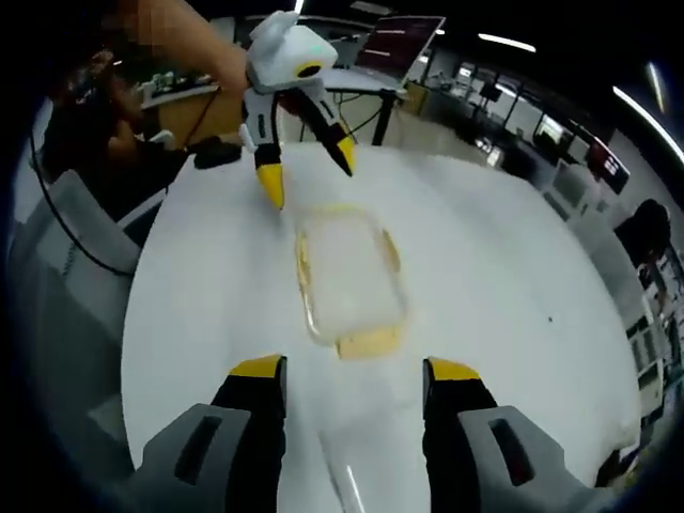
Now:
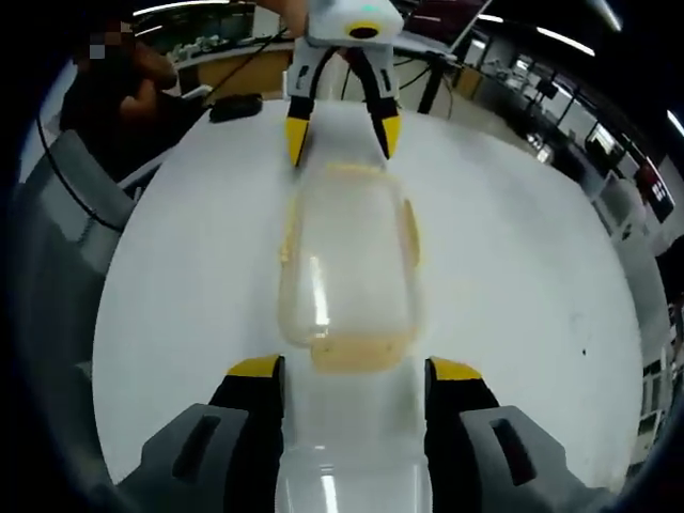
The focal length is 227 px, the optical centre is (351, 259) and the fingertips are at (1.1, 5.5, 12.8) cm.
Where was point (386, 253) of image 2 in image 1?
[374, 271]
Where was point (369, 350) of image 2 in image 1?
[379, 337]
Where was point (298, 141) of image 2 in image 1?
[277, 185]
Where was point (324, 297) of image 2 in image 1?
[337, 308]
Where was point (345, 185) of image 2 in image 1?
[333, 225]
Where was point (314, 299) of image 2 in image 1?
[331, 310]
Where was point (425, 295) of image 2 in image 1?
[409, 296]
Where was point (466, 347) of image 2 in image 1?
[457, 342]
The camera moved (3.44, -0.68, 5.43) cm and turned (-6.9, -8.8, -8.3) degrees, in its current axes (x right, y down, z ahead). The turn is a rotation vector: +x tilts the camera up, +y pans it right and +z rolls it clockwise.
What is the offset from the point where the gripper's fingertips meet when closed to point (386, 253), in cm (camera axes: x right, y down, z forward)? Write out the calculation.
In image 1: (374, 271)
Lens distortion: small
Corrected for the turn = (374, 271) rotated by (6.9, 8.8, 8.3) degrees = (410, 249)
Disparity in x = 410 − 386 = 24 px
Pixels from centre = 410 − 351 = 59 px
Depth = (focal length × move right − pixels from centre × move ahead) / disparity = (227 × 3.44 − 59 × 5.43) / 24 = (780.88 − 320.37) / 24 = 460.51 / 24 = 19.2 cm
Right of the camera = (x − centre x) × depth / focal length = (386 − 351) × 19.2 / 227 = 3.0 cm
Down from the camera = (y − centre y) × depth / focal length = (253 − 259) × 19.2 / 227 = -0.5 cm
From the fingertips = (right, down, depth) − fingertips = (3.0, -0.5, 19.2) − (1.1, 5.5, 12.8) = (1.9, -6.0, 6.4) cm
Between the fingers? no
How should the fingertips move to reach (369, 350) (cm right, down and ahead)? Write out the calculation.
In image 1: (379, 337)
Lens distortion: small
Corrected for the turn = (379, 337) rotated by (6.9, 8.8, 8.3) degrees = (404, 315)
Disparity in x = 404 − 369 = 35 px
Pixels from centre = 404 − 351 = 53 px
Depth = (focal length × move right − pixels from centre × move ahead) / disparity = (227 × 3.44 − 53 × 5.43) / 35 = (780.88 − 287.79) / 35 = 493.09 / 35 = 14.1 cm
Right of the camera ≈ 1.2 cm
Down from the camera ≈ 6.0 cm
From the fingertips = (right, down, depth) − fingertips = (1.2, 6.0, 14.1) − (1.1, 5.5, 12.8) = (0.1, 0.5, 1.3) cm
Between the fingers? maybe
